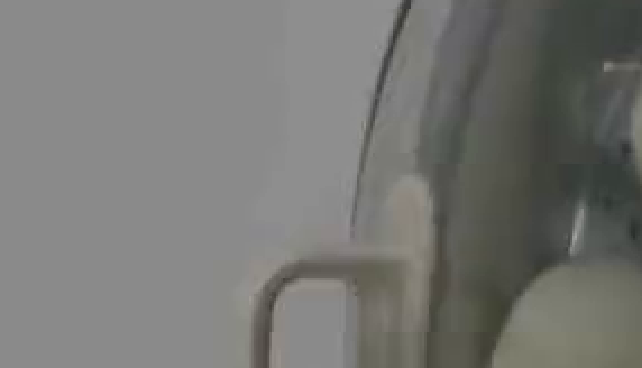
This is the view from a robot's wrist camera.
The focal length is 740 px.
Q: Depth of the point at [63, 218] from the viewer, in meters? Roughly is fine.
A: 0.47 meters
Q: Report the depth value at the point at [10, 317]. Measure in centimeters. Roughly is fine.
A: 47 centimeters
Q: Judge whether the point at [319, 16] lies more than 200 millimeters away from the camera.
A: yes
